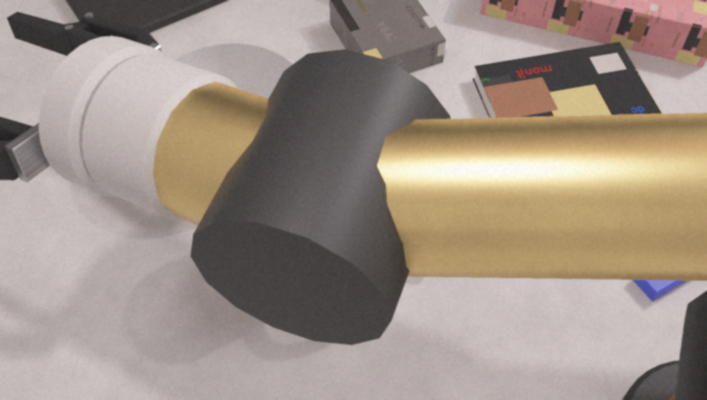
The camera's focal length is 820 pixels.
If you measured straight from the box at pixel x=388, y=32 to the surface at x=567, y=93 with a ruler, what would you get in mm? 165 mm
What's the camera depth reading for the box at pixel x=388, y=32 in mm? 730 mm
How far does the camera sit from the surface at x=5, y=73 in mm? 741 mm
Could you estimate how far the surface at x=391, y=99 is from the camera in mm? 328 mm
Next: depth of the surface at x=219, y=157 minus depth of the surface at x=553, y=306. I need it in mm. -271 mm
